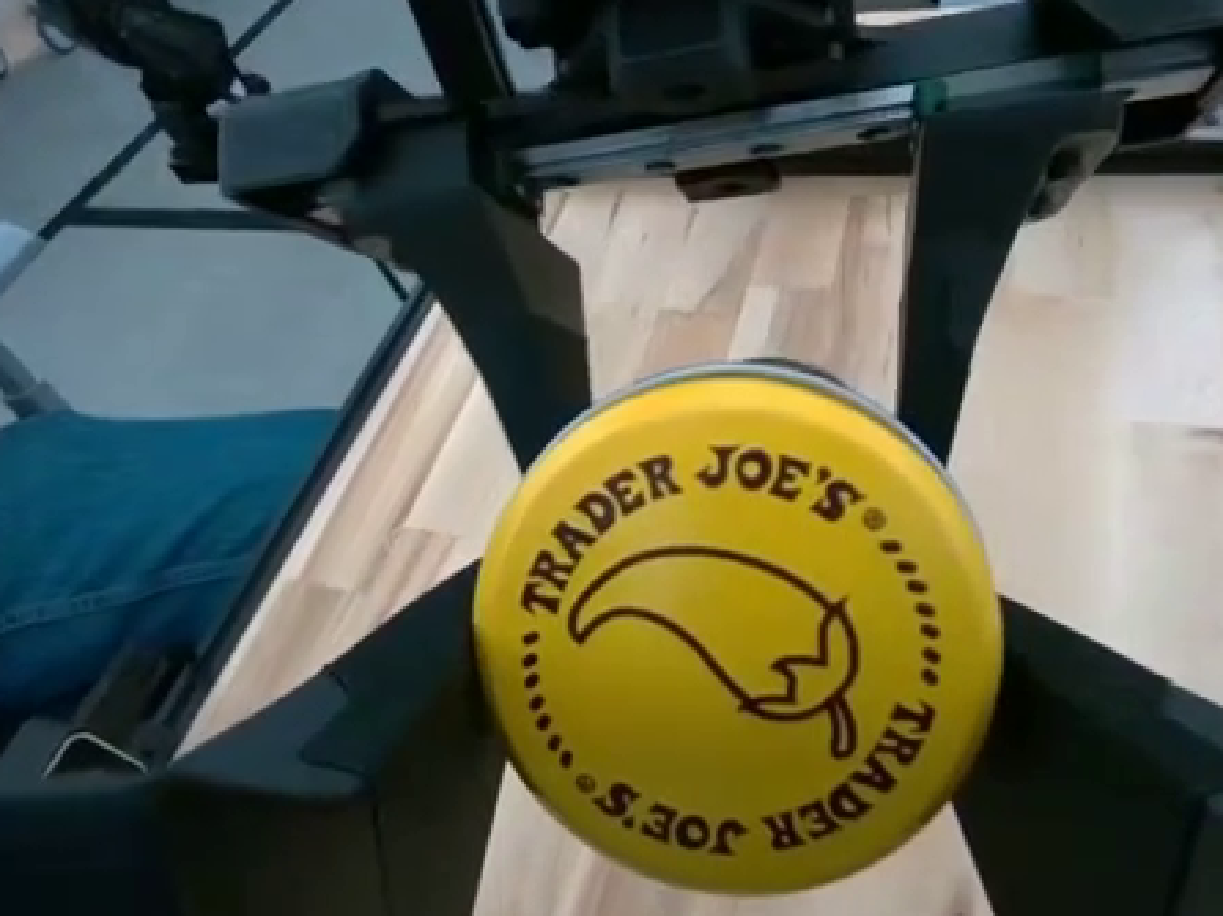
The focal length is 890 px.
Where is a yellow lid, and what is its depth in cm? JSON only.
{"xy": [739, 604], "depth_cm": 7.8}
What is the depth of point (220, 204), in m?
2.207
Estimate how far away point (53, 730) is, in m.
0.333
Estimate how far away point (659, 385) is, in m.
0.080
